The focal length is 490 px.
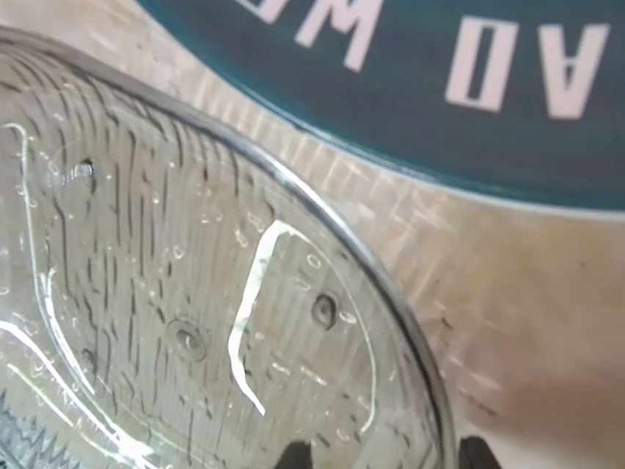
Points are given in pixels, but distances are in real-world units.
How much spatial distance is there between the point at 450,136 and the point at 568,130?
15mm

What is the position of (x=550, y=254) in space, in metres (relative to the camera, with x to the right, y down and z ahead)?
(0.041, 0.003, 0.079)

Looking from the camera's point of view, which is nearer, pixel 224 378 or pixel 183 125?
pixel 183 125

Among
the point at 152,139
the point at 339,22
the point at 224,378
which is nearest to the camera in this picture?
the point at 339,22

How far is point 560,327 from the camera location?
84mm

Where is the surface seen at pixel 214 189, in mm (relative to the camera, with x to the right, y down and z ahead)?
(-20, -10, 109)

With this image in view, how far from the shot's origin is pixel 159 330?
0.140 metres

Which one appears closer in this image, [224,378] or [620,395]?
[620,395]

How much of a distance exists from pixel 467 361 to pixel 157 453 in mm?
110

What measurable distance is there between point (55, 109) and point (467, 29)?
0.334ft

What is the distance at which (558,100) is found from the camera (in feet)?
0.185

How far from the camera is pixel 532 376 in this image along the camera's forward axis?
9.1 centimetres

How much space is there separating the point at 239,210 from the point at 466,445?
0.062m

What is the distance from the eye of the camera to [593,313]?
8.0 cm

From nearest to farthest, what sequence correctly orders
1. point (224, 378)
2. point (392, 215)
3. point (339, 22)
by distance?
1. point (339, 22)
2. point (392, 215)
3. point (224, 378)

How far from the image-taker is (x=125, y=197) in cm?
12.4

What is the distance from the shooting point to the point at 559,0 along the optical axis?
0.055 m

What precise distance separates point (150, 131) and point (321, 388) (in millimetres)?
67

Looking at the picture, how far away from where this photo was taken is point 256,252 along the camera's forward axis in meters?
0.111

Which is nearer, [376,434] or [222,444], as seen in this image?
[376,434]

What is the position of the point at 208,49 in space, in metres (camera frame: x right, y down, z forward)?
(-0.015, -0.026, 0.074)

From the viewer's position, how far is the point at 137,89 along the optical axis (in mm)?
110

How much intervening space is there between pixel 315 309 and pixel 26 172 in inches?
3.37
